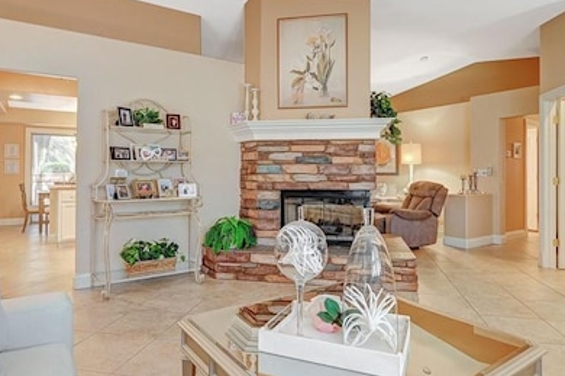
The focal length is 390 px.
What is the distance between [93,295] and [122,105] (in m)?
1.86

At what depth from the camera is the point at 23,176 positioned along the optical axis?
797 cm

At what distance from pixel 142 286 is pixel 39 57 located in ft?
7.69

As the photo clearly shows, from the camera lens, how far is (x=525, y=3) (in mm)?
4050

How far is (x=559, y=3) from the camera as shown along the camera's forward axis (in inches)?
157

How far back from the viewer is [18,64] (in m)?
3.42

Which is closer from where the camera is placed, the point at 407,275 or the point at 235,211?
the point at 407,275

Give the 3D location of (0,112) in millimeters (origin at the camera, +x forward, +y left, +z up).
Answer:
(7293, 5364, 1446)

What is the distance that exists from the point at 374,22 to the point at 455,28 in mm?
1068

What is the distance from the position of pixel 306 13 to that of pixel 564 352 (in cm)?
367

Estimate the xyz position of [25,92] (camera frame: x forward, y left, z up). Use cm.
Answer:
(575, 387, 145)

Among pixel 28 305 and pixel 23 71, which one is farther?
pixel 23 71

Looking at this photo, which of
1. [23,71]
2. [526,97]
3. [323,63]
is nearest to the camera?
[23,71]

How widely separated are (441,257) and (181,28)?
14.7 feet

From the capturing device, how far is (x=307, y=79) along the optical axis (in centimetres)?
420

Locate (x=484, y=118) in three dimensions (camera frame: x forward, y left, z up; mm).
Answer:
(6407, -3355, 1168)

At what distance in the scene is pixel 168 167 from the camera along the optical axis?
4239 millimetres

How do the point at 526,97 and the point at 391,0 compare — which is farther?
the point at 526,97

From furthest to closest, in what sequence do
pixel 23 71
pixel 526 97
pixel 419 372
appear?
1. pixel 526 97
2. pixel 23 71
3. pixel 419 372

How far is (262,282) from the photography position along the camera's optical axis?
3.95m

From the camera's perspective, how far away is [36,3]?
12.7 feet

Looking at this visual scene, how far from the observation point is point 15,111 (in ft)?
25.2

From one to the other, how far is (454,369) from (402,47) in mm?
5142
